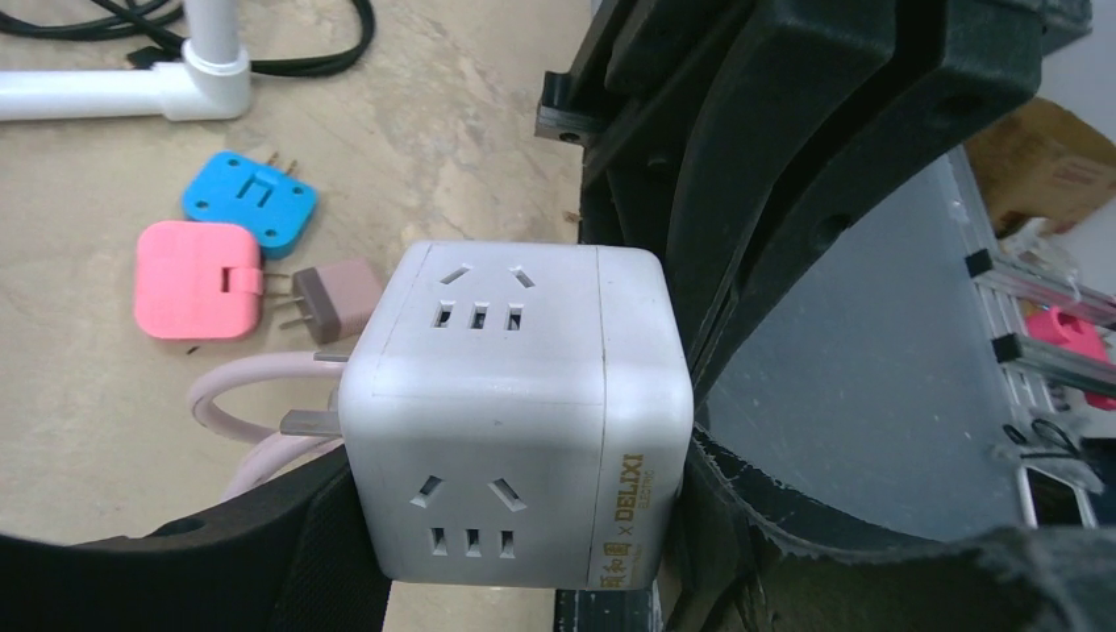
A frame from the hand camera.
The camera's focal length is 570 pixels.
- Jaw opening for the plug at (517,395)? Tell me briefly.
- Approximately 56 mm.
